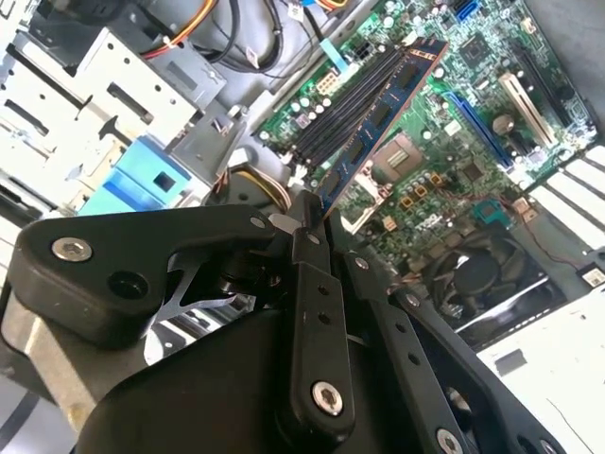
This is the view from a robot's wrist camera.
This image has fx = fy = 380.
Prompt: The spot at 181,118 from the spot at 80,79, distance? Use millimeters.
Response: 58mm

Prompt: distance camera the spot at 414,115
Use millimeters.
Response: 359mm

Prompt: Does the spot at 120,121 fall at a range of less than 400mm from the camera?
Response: yes

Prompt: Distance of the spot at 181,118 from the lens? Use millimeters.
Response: 218mm

